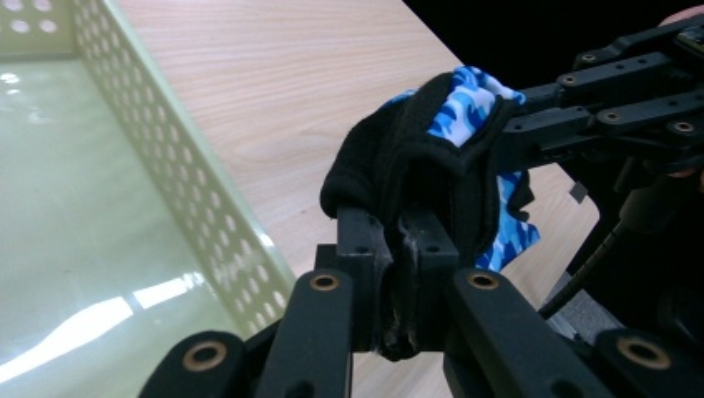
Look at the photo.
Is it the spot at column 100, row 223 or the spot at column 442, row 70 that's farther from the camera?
the spot at column 442, row 70
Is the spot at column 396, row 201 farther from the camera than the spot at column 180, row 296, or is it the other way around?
the spot at column 180, row 296
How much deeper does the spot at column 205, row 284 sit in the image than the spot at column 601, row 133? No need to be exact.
8 cm
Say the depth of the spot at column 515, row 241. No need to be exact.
16 cm
